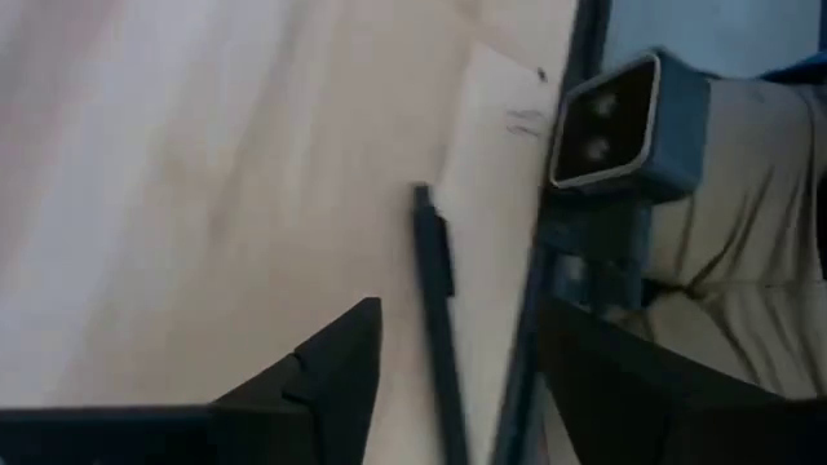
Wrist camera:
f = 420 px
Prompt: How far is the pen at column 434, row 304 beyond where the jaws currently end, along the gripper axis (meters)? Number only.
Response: 0.029

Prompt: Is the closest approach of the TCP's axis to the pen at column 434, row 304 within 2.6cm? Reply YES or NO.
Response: YES

